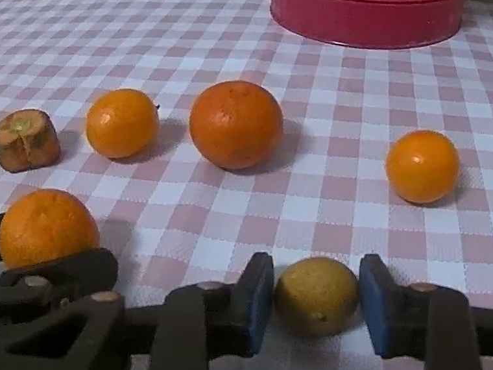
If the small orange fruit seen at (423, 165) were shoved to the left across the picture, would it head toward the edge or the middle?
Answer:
The middle.
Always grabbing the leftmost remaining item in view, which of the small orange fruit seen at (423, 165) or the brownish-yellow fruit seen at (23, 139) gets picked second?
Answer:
The small orange fruit.
